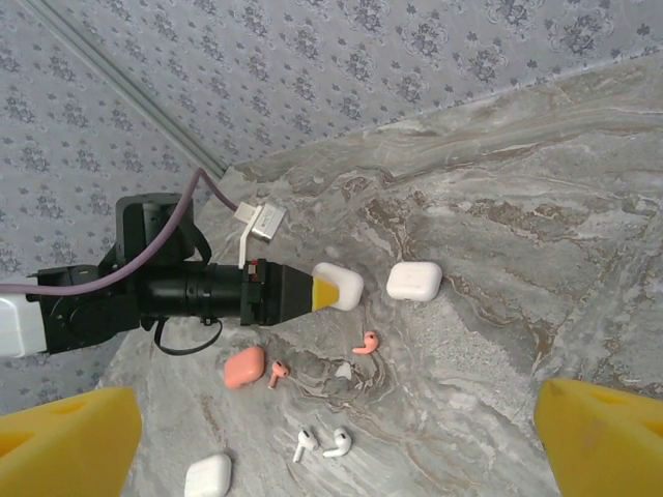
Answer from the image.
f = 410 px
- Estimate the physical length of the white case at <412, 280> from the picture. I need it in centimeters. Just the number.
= 5.8
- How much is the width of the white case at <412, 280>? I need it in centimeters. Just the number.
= 4.1
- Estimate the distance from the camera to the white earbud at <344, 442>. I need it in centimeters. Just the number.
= 37.7
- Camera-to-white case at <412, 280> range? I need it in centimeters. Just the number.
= 43.0
